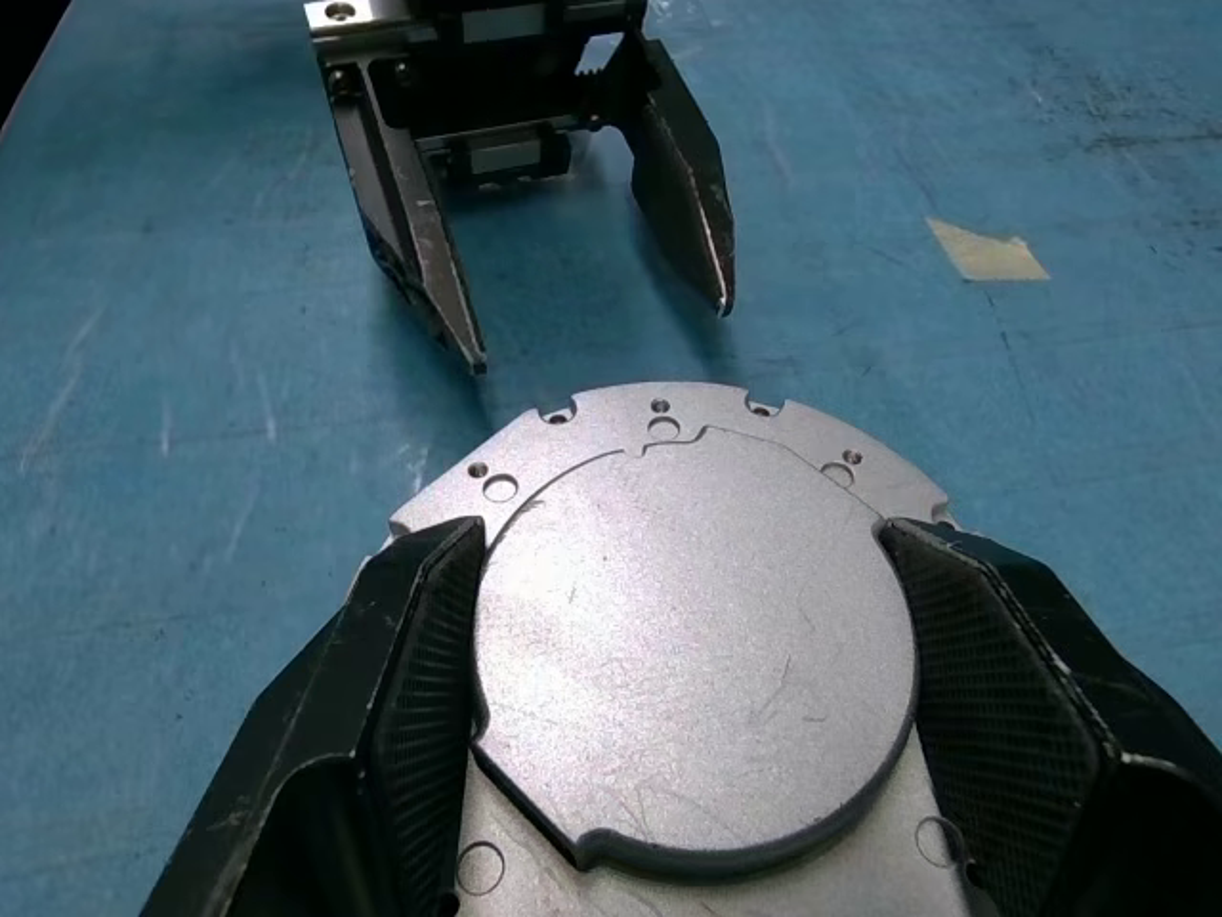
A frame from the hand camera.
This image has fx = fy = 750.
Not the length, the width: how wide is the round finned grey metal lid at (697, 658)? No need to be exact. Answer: Somewhere near 5 cm.
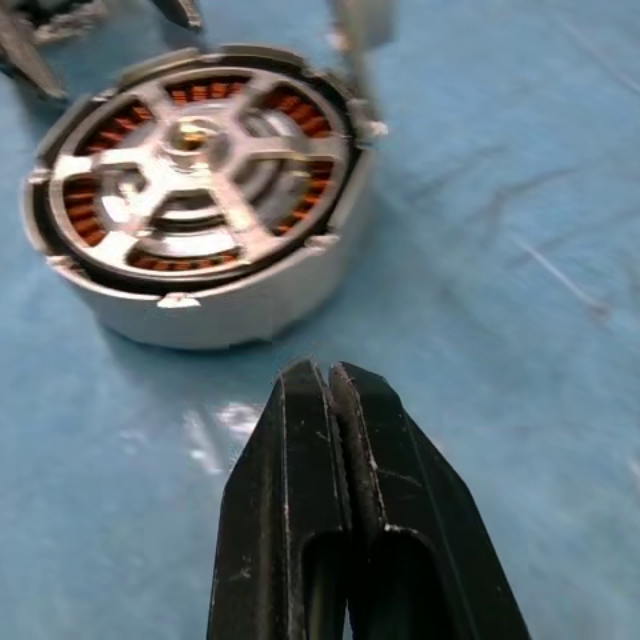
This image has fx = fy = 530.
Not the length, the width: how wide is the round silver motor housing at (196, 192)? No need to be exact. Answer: Somewhere near 9 cm.
